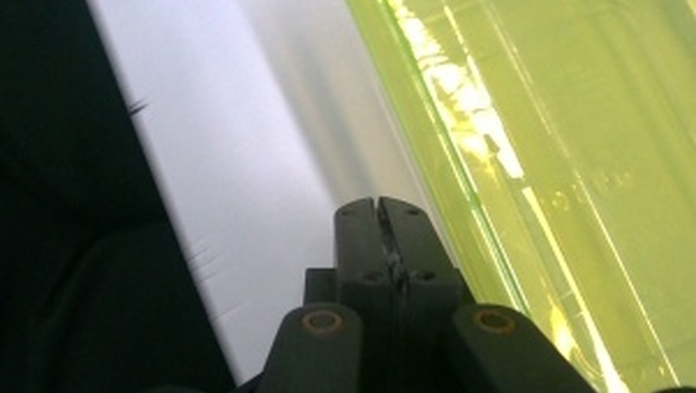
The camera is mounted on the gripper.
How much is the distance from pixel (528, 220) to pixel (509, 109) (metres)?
Estimated: 0.033 m.
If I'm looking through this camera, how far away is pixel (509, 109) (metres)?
0.148 m or so.
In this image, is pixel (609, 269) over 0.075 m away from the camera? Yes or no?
Yes
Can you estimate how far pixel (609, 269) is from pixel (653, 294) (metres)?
About 0.013 m apart.
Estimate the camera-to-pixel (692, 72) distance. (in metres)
I'd estimate 0.146 m.
